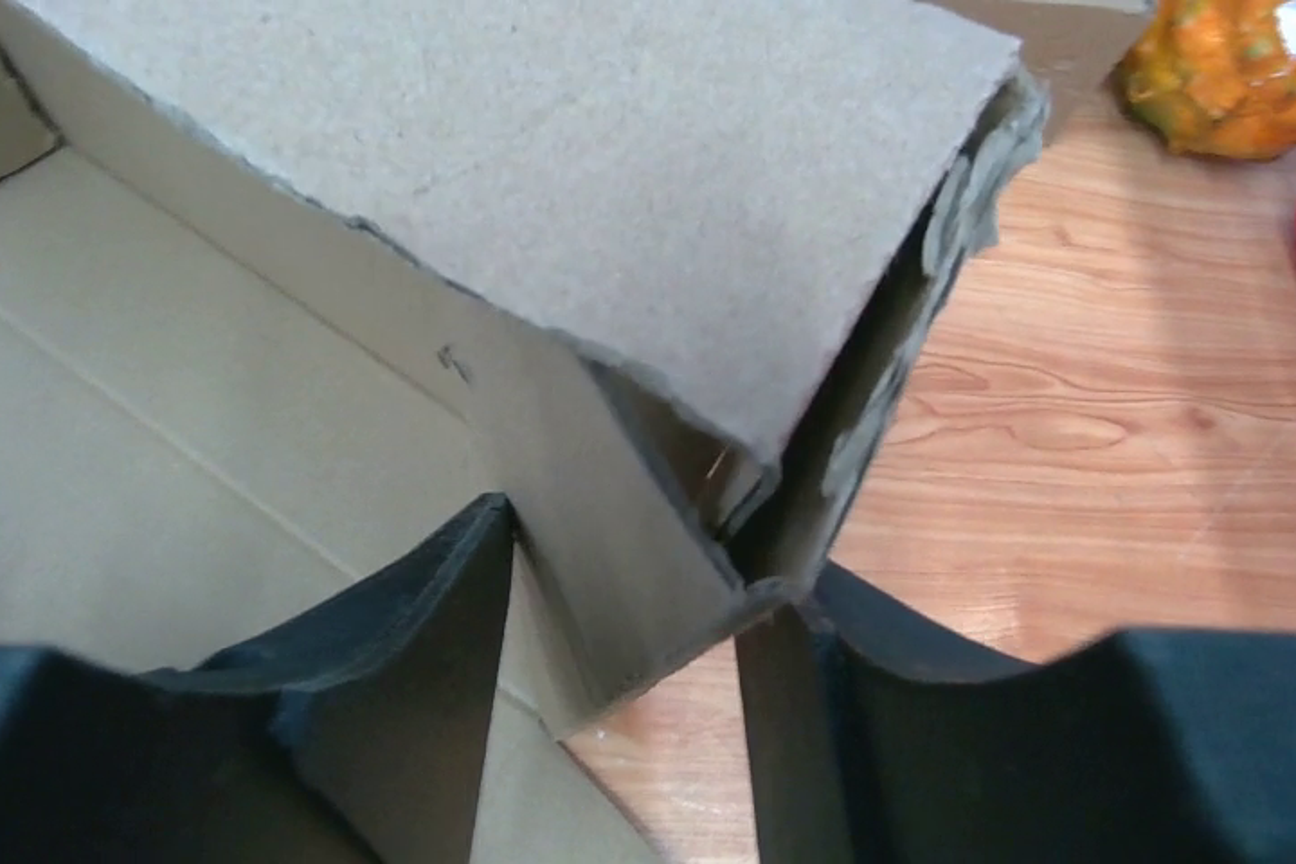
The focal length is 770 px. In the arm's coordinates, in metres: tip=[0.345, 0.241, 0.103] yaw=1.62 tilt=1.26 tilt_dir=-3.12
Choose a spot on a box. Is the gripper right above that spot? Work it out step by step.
Box: pixel (351, 333)
Spot straight below the gripper: (577, 597)
Offset right in the picture ≈ -0.076 m
Offset up in the picture ≈ 0.084 m
Picture right, in the arm's axes = (cos(yaw), sin(yaw)) = (cos(1.62), sin(1.62)) = (-0.049, 0.999)
Picture up, in the arm's axes = (-sin(yaw), cos(yaw)) = (-0.999, -0.049)
Move = offset right × picture right + offset up × picture up = -0.076 × (-0.049, 0.999) + 0.084 × (-0.999, -0.049) = (-0.080, -0.080) m
Goal = tip + move = (0.345, 0.241) + (-0.080, -0.080) = (0.265, 0.161) m
Distance to move = √((-0.080)² + (-0.080)²) = 0.113 m
Lined up (within 0.02 m)? 0.113 ≥ 0.02, so no
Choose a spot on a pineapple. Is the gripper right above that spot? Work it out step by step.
Pineapple: pixel (1246, 72)
Spot straight below the gripper: (577, 597)
Offset right in the picture ≈ 0.228 m
Offset up in the picture ≈ 0.175 m
Picture right, in the arm's axes = (cos(yaw), sin(yaw)) = (cos(1.62), sin(1.62)) = (-0.049, 0.999)
Picture up, in the arm's axes = (-sin(yaw), cos(yaw)) = (-0.999, -0.049)
Move = offset right × picture right + offset up × picture up = 0.228 × (-0.049, 0.999) + 0.175 × (-0.999, -0.049) = (-0.186, 0.219) m
Goal = tip + move = (0.345, 0.241) + (-0.186, 0.219) = (0.159, 0.460) m
Distance to move = √((-0.186)² + 0.219²) = 0.287 m
Lined up (within 0.02 m)? 0.287 ≥ 0.02, so no
